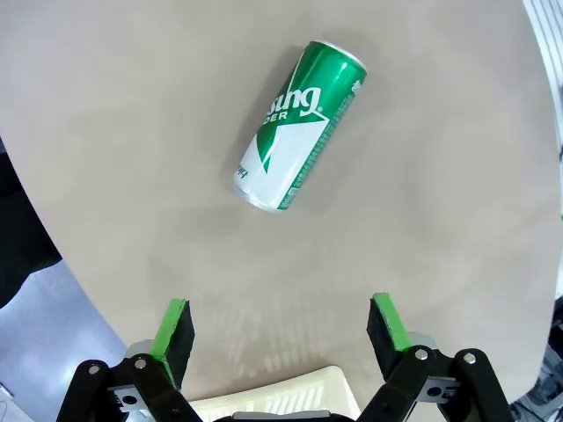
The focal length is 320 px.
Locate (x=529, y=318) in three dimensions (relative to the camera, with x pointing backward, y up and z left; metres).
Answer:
(-0.373, -0.160, -0.387)

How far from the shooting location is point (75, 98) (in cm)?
24.5

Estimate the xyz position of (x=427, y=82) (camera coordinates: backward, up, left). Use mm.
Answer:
(-254, 123, -135)

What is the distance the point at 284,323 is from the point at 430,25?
1.116ft

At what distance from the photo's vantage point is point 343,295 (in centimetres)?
33.1

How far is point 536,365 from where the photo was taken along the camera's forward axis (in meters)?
0.43

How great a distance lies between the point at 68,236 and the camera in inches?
11.62

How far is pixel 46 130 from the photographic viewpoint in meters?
0.25

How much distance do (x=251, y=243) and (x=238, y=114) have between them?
4.73 inches

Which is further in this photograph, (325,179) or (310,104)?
(325,179)

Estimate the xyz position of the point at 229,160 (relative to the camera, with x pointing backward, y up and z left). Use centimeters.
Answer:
(-27.5, 4.9, 4.5)

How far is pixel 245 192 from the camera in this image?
24.1cm

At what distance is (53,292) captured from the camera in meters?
1.33

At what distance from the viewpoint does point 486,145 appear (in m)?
0.28

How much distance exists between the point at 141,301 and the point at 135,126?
0.19 meters

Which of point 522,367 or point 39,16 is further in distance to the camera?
point 522,367

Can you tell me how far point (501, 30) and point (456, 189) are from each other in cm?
18.2

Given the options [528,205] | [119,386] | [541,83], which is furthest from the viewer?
[528,205]

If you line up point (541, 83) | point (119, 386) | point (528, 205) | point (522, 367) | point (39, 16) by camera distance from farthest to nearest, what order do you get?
point (522, 367) > point (528, 205) > point (541, 83) > point (39, 16) > point (119, 386)

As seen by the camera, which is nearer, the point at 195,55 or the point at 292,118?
the point at 292,118

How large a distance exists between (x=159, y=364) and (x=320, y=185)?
0.22 meters

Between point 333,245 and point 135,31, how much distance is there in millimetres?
274

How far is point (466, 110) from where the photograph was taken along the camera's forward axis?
0.26 m
